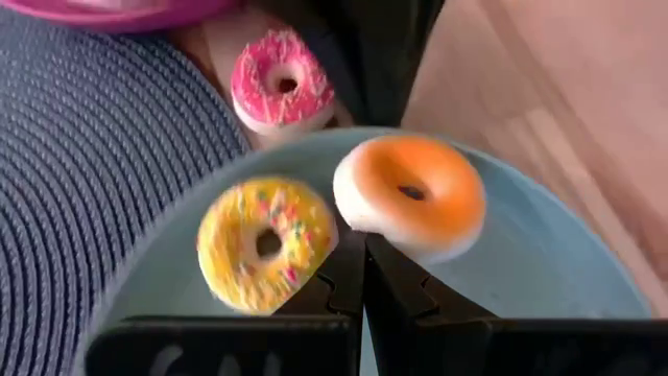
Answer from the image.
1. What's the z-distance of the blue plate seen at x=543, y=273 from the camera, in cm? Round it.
13 centimeters
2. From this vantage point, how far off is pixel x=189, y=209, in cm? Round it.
14 centimeters
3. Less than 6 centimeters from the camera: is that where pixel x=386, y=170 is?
no
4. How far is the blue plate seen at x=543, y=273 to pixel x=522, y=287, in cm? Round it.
1 centimeter
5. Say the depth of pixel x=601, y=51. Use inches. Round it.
6 inches
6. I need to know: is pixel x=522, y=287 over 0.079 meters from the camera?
yes
